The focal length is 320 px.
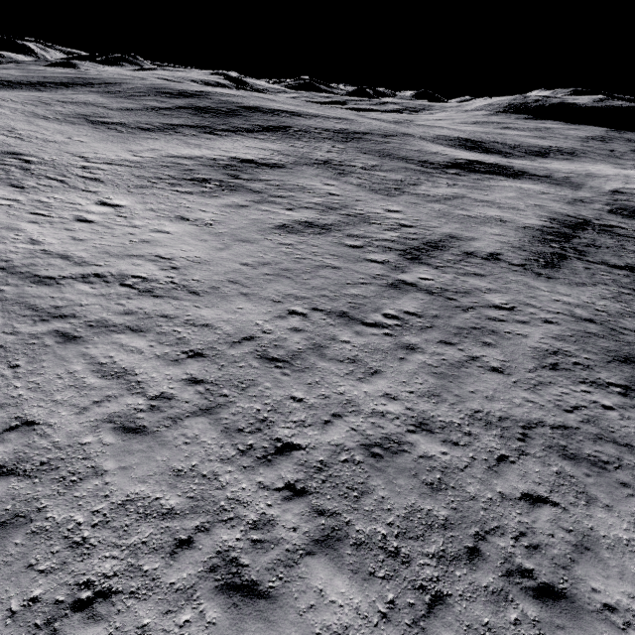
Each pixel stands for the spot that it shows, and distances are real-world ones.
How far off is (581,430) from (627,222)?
31.8 meters

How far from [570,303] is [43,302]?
899 inches

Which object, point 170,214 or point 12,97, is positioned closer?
point 170,214

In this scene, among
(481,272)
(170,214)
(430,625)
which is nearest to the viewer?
(430,625)

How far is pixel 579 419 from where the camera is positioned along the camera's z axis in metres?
10.1

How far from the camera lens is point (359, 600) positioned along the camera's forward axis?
572 cm

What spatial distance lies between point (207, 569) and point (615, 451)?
11.3m

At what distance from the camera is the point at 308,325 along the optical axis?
39.7 feet

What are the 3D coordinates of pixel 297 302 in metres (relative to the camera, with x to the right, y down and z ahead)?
(-0.86, -0.65, 13.38)

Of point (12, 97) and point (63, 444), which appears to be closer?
point (63, 444)

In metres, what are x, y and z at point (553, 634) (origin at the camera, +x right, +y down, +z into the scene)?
(4.28, 5.76, 5.77)

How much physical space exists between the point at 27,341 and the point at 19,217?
35.0 ft

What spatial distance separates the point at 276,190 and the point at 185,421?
76.3 feet

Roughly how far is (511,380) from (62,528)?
41.8ft

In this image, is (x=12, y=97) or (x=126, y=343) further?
(x=12, y=97)

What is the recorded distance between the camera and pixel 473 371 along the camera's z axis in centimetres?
1130

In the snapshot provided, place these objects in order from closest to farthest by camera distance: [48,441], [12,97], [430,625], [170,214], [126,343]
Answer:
[430,625], [48,441], [126,343], [170,214], [12,97]

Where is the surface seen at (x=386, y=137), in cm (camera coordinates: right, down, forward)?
(1159, -3026, 5334)

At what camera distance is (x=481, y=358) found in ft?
39.2

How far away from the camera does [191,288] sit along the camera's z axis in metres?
12.9

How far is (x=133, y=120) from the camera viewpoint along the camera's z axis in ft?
148

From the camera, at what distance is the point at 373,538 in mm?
6559

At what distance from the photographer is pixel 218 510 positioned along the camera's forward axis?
6445 mm
